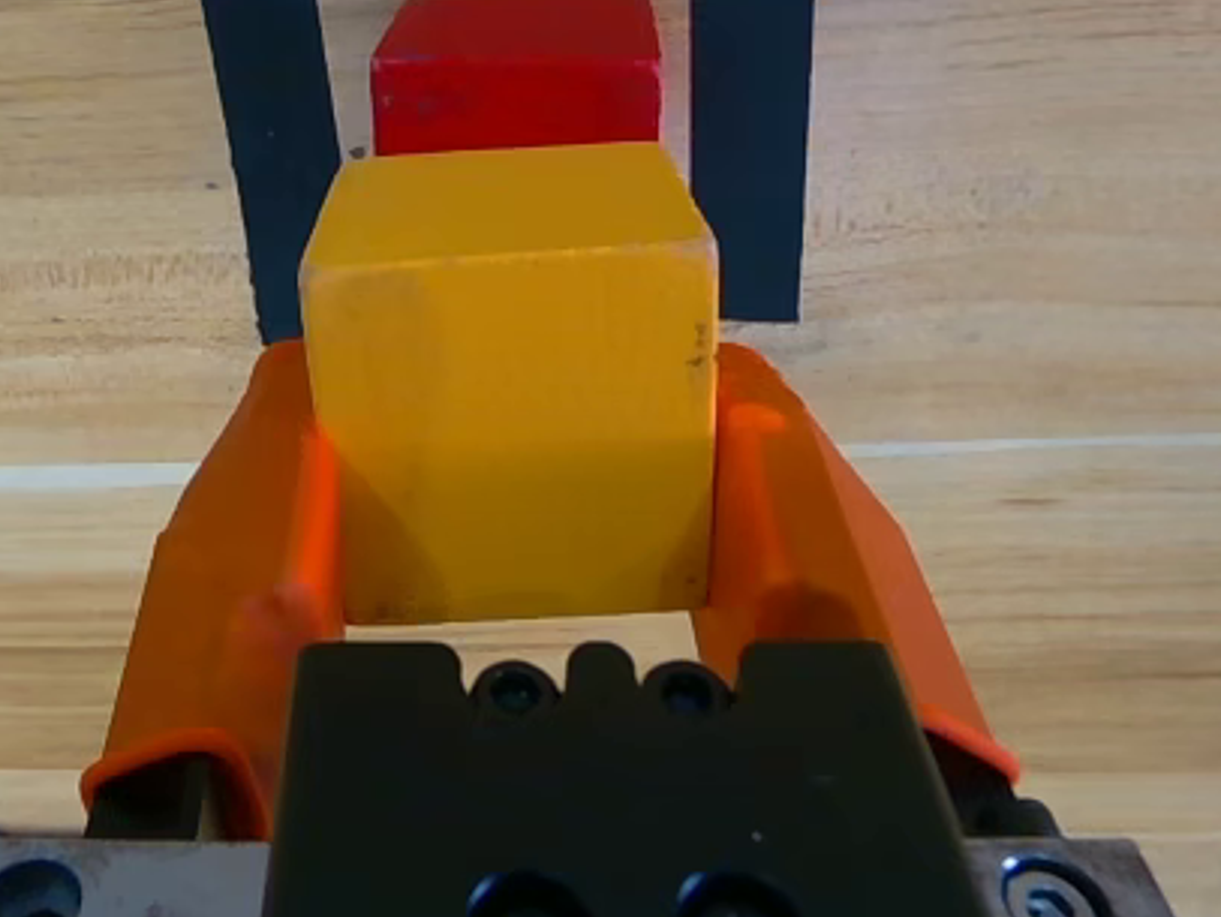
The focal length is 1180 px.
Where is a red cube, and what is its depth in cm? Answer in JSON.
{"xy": [518, 70], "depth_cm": 15.9}
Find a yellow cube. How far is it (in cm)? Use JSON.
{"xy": [512, 362], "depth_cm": 11.6}
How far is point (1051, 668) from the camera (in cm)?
25.2
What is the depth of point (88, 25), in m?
0.204
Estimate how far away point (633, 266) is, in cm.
11.1
